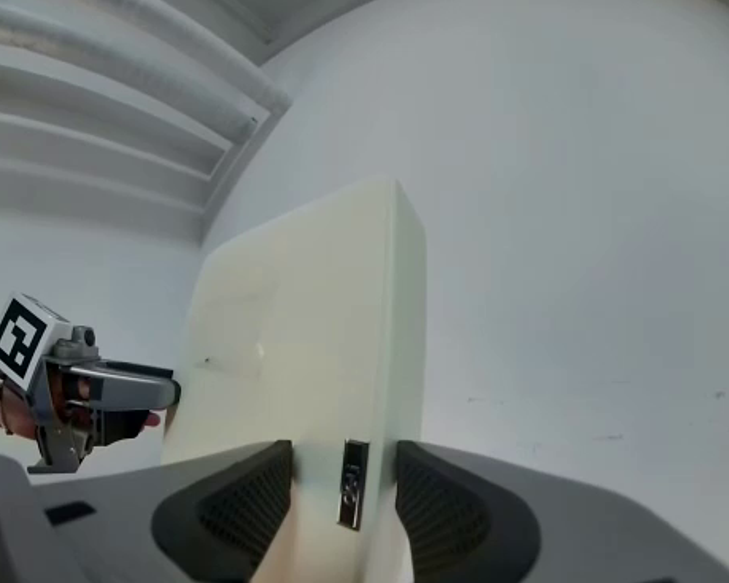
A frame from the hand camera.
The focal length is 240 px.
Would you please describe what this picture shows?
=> A gripper's two dark, ridged fingertips are on either side of the edge of a cream-coloured panel with a small metal fitting, while another gripper device with a black-and-white marker is at the left, against pale walls.
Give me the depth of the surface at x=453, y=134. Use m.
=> 0.49
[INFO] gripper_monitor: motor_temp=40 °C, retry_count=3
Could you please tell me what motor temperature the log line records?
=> The log line records a motor temperature of 40 °C.
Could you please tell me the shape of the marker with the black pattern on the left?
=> Roughly square
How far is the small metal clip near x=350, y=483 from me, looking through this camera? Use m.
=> 0.09
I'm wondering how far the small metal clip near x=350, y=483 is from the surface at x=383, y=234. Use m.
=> 0.12
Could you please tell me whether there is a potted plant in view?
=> No, there is no potted plant in view.
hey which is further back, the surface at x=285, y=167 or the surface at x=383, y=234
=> surface at x=285, y=167
